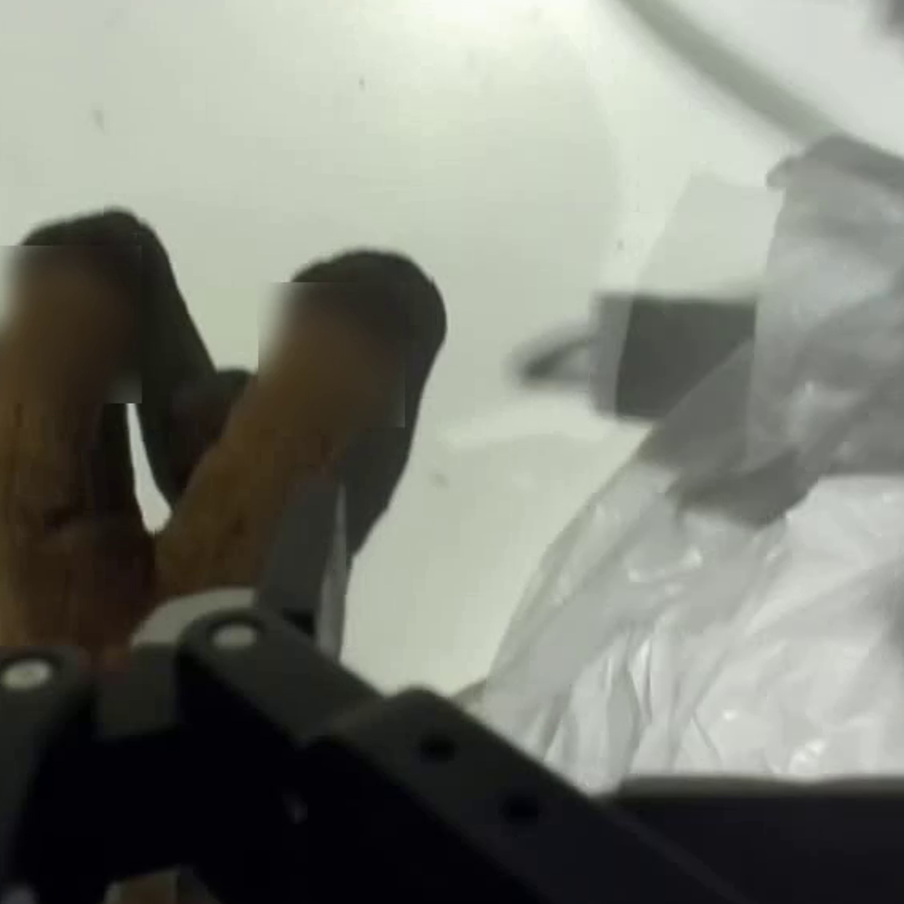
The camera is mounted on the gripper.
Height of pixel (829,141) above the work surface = 0.000 m
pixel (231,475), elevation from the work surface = 0.057 m
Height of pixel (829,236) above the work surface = 0.047 m
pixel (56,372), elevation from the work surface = 0.045 m
